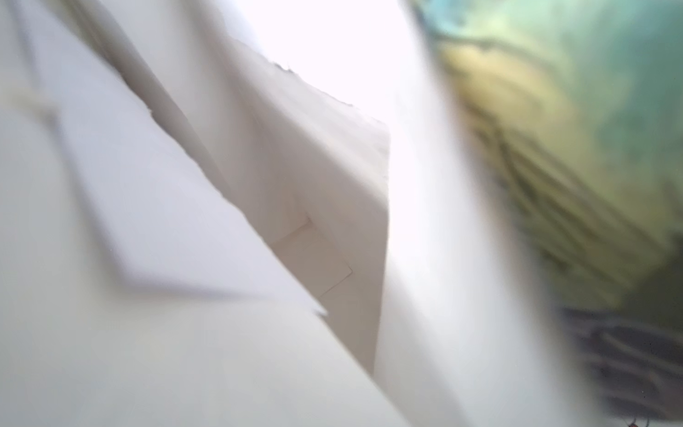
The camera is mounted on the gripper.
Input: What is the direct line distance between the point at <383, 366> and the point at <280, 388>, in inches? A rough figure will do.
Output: 5 in
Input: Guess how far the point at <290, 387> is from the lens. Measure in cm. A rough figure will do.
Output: 7 cm
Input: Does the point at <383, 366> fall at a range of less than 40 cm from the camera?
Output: yes
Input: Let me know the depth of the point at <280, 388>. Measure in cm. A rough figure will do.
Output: 7 cm
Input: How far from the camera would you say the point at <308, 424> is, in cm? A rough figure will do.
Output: 7 cm
